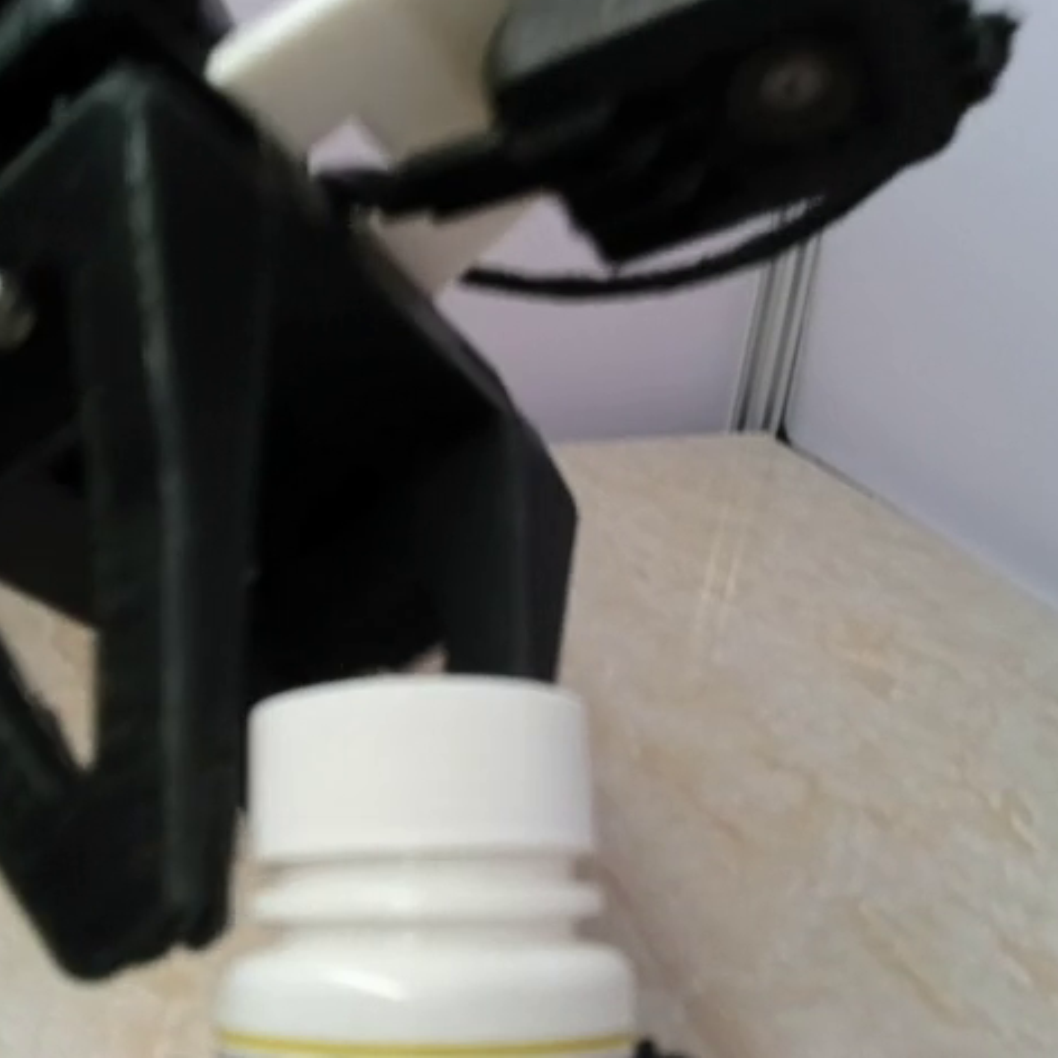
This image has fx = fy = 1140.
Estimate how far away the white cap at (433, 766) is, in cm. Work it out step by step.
Real span ≈ 2.6 cm
Opposite edges: (252, 772), (589, 762)
Apparent span = √((589 - 252)² + (772 - 762)²) = 337 px
Distance = focal length · real span / apparent span = 1140 · 2.6 / 337 = 8.8 cm
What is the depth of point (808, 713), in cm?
53.6
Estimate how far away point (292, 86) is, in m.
0.142
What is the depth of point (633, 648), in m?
0.579
